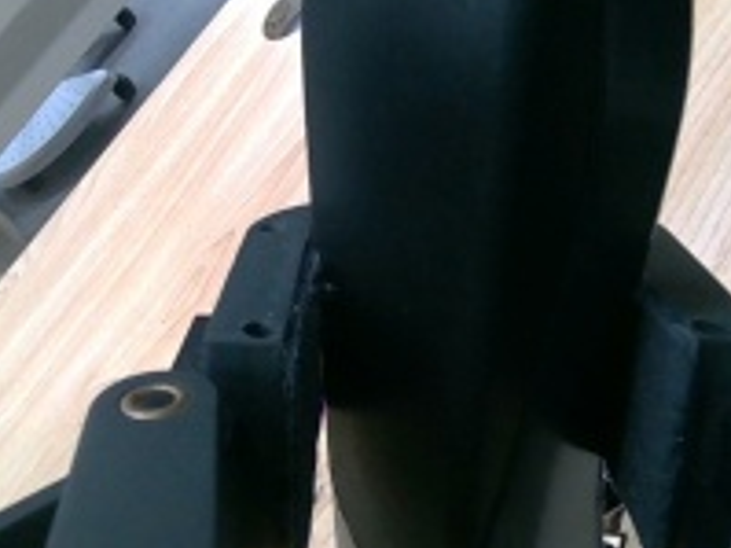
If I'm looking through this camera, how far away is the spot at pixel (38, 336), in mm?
491mm.
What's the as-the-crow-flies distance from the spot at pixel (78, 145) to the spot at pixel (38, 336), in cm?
161.2cm.
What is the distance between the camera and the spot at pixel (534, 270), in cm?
7.3cm.
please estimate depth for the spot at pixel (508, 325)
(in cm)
7.5cm.
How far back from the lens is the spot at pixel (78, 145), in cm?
197.5cm.
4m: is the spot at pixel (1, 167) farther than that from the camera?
No.
